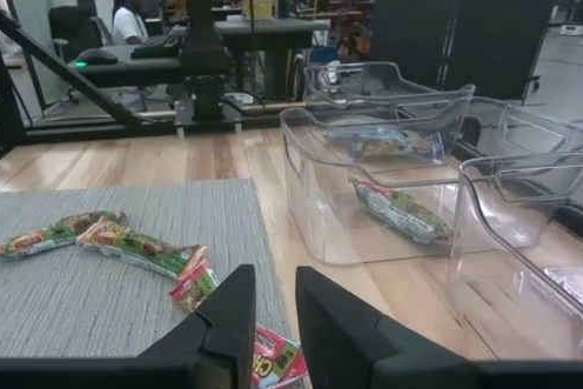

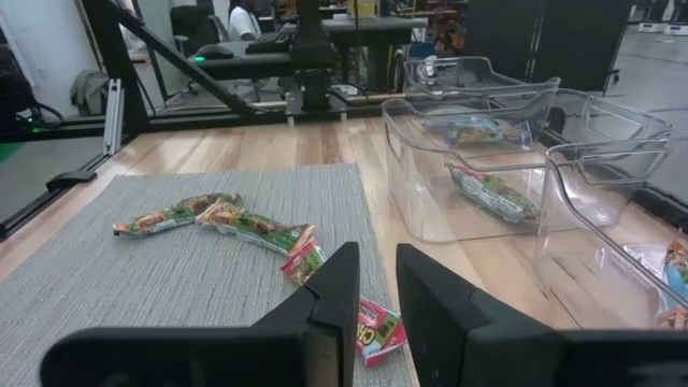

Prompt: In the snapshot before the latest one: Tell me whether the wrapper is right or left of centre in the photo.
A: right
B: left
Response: B

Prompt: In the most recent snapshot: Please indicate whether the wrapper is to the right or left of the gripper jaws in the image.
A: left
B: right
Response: A

